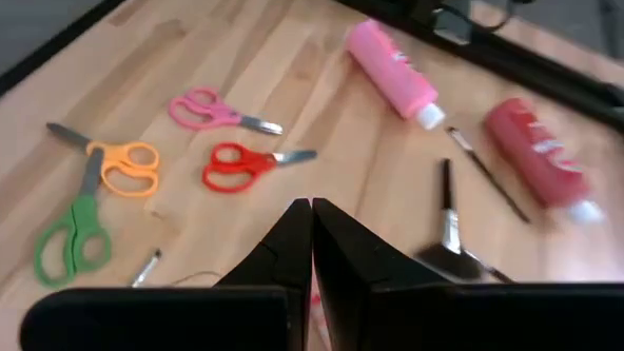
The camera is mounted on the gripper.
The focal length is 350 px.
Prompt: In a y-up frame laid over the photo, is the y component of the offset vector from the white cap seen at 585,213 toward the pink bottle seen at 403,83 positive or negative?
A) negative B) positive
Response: B)

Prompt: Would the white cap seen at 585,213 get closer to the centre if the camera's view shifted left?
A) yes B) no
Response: B)

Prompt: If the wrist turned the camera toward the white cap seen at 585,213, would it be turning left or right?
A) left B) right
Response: B)

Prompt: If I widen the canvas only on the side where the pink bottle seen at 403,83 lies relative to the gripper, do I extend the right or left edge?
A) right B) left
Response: A)

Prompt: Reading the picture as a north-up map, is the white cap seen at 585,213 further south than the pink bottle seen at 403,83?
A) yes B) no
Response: A)

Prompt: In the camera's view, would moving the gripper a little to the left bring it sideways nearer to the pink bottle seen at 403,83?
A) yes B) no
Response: B)

